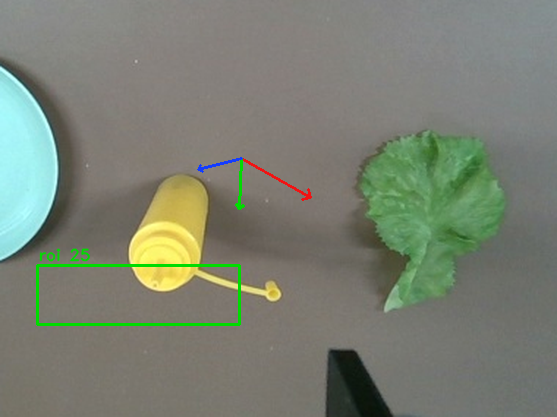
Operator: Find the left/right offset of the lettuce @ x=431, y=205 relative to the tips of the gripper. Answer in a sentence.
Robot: Centering the tool tip on the lettuce @ x=431, y=205 calls for a sideways translation of 0.211 meters right.
